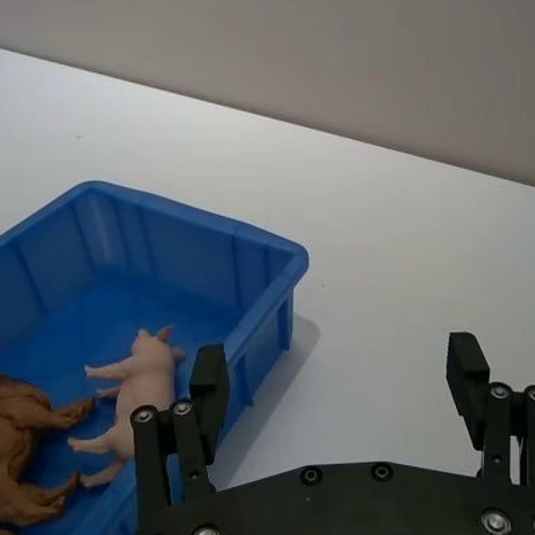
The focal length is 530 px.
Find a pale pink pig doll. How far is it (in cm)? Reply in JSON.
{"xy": [146, 373], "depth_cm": 29.7}
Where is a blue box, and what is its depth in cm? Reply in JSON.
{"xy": [54, 298], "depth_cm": 36.2}
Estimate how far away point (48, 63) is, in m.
0.703
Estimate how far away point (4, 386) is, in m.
0.277
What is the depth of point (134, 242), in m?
0.378
